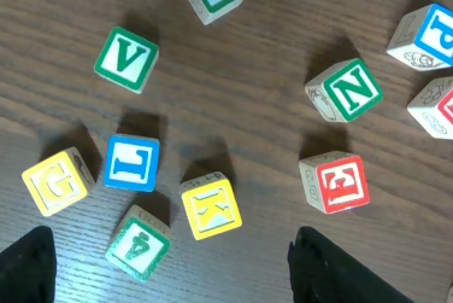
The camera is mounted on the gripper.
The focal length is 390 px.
(1) Suppose the blue block at (131, 167) got nudged directly toward the yellow block at (209, 199). Would it move to the left or right in the image?
Solution: right
(2) Suppose the yellow block at (209, 199) is to be moved into the blue block at (131, 167)'s column of the photo. Is the needed shift toward the left?
Solution: yes
